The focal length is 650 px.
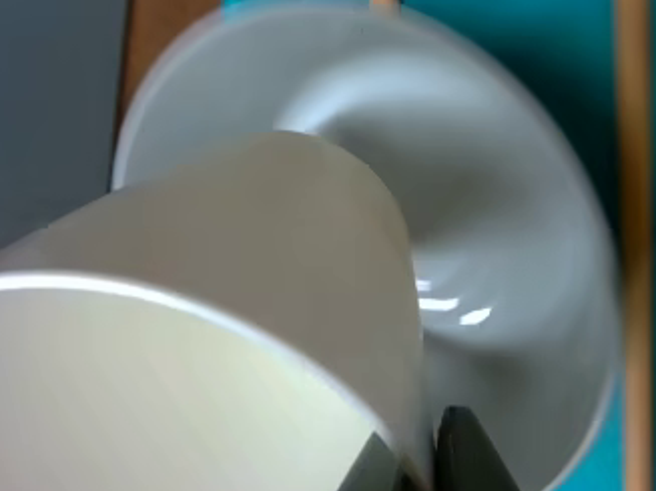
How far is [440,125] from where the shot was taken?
0.153 m

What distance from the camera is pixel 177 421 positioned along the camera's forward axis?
0.126 meters

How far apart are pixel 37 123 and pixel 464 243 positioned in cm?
15.8

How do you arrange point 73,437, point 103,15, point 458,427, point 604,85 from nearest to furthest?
point 458,427 → point 73,437 → point 604,85 → point 103,15

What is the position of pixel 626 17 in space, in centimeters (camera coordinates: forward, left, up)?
(12.8, -6.3, 4.9)

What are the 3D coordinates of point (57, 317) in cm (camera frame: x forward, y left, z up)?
(11.2, 4.2, -1.1)

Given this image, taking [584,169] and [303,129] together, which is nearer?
[584,169]

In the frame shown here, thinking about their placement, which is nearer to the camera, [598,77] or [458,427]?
[458,427]

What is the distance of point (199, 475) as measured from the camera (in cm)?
12.3

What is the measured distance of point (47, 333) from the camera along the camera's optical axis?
0.111 meters

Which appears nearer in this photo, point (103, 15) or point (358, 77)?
point (358, 77)

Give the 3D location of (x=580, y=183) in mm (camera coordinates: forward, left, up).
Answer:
(141, -57, 14)

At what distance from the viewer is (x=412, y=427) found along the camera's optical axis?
0.265 feet

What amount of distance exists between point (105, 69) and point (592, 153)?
175 mm

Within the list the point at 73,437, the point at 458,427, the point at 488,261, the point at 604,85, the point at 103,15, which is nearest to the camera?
the point at 458,427

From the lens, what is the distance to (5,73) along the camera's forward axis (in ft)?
0.725

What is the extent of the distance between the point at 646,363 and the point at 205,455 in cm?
10.2

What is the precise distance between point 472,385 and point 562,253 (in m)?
0.041

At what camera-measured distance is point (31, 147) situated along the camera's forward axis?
241mm

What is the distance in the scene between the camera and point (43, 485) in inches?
4.53

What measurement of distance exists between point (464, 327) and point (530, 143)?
0.053 m

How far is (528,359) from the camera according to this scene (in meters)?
0.153
